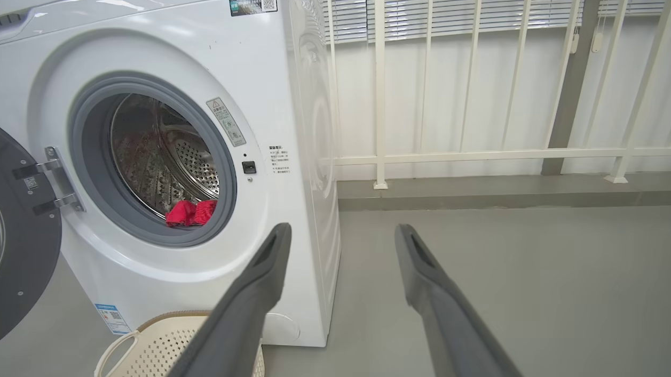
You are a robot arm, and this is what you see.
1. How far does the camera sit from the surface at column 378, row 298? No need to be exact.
30 inches
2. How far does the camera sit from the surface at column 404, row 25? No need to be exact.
48 inches
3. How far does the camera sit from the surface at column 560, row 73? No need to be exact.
47 inches
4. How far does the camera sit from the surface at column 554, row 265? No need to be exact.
33 inches
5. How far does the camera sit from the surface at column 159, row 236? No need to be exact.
21 inches
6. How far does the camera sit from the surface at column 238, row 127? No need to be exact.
17 inches
